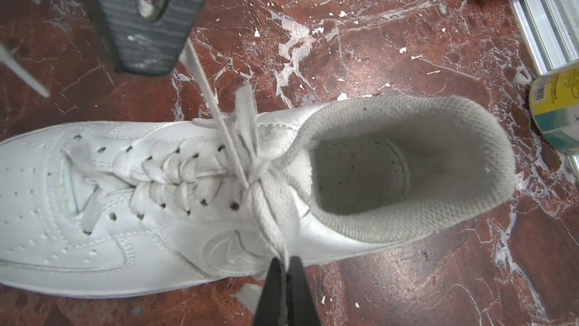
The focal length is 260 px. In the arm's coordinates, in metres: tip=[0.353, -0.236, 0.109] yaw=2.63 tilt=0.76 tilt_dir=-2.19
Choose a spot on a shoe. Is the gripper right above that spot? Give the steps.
Shoe: at (98, 208)
Spot straight below the gripper: (271, 239)
Offset right in the picture ≈ -0.084 m
Offset up in the picture ≈ 0.021 m
Picture right, in the arm's axes = (cos(yaw), sin(yaw)) = (cos(2.63), sin(2.63)) = (-0.872, 0.490)
Picture up, in the arm's axes = (-sin(yaw), cos(yaw)) = (-0.490, -0.872)
Move = offset right × picture right + offset up × picture up = -0.084 × (-0.872, 0.490) + 0.021 × (-0.490, -0.872) = (0.063, -0.059) m
Target = tip + move = (0.353, -0.236) + (0.063, -0.059) = (0.416, -0.295) m
Length of the move = √(0.063² + (-0.059)²) = 0.086 m
Lined up (within 0.02 m)? 0.086 ≥ 0.02, so no
